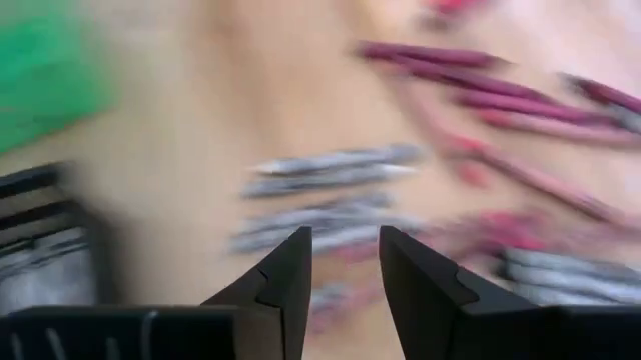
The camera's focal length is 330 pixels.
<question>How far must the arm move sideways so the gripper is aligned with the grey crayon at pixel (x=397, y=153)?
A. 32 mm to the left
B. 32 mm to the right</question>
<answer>B</answer>
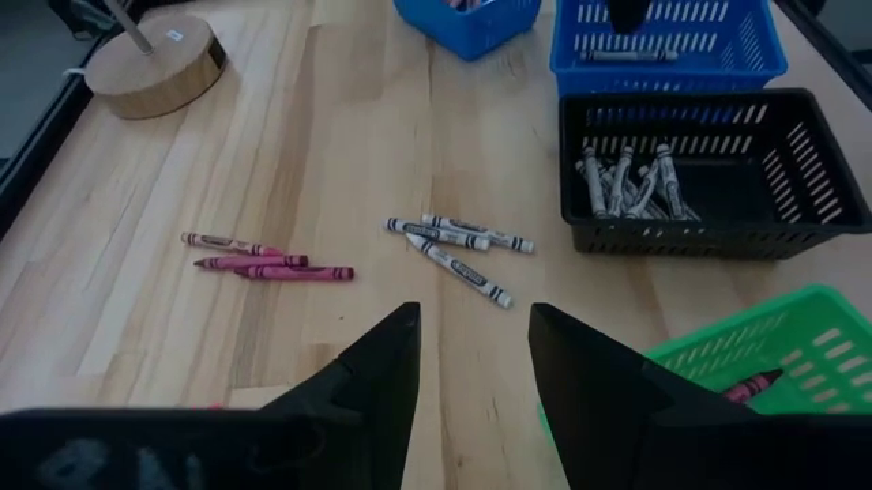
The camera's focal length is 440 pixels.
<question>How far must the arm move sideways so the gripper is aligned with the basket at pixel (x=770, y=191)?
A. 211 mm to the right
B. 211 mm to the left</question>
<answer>A</answer>
